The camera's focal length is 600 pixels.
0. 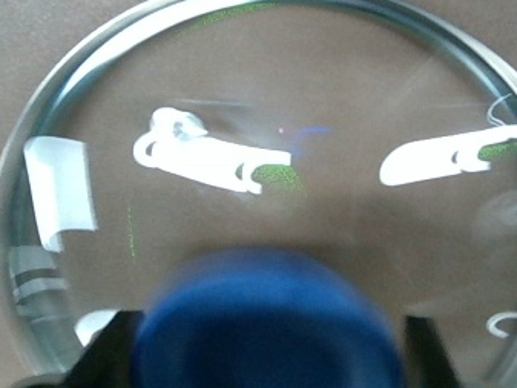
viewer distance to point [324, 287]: 14.0 cm
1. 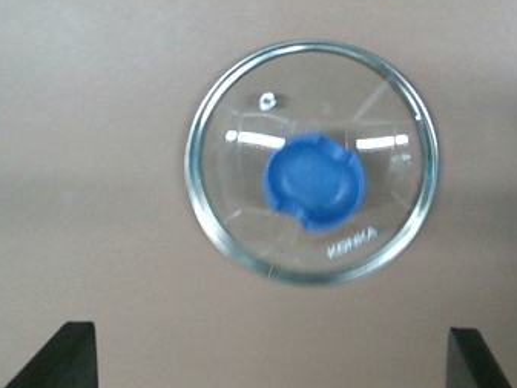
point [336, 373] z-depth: 43.8 cm
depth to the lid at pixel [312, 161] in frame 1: 34.6 cm
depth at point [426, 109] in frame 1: 39.0 cm
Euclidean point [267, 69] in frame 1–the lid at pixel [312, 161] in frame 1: 8.5 cm
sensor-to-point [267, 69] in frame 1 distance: 39.5 cm
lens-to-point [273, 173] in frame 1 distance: 35.3 cm
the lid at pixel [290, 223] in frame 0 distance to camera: 17.8 cm
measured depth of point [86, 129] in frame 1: 41.5 cm
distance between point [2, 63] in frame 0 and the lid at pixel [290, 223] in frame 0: 9.5 cm
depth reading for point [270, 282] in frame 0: 13.9 cm
